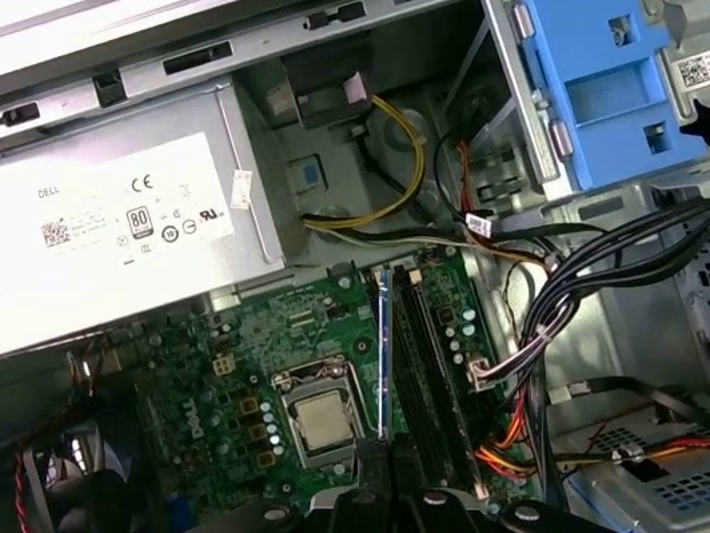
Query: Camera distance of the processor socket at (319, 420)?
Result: about 34.4 cm
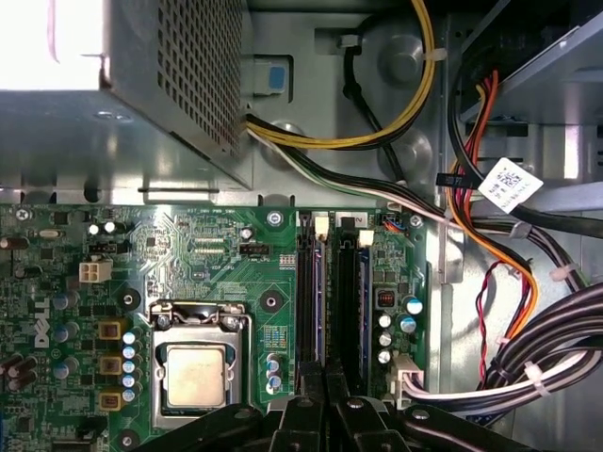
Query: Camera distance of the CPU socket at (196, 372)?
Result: about 18.8 cm
